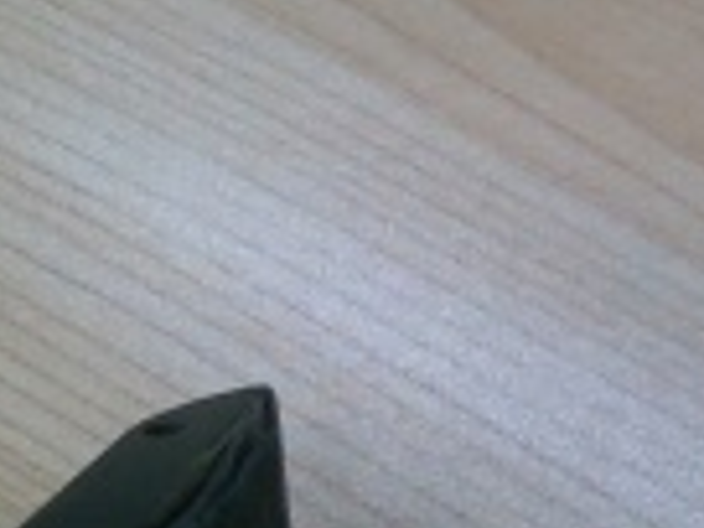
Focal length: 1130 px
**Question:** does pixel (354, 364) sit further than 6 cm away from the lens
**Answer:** Yes

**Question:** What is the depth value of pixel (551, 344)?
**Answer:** 11.6 cm

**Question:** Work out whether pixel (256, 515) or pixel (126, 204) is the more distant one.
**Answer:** Pixel (126, 204)

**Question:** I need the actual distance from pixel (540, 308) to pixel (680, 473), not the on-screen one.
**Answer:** 2.4 cm

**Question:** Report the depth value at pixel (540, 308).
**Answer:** 11.9 cm

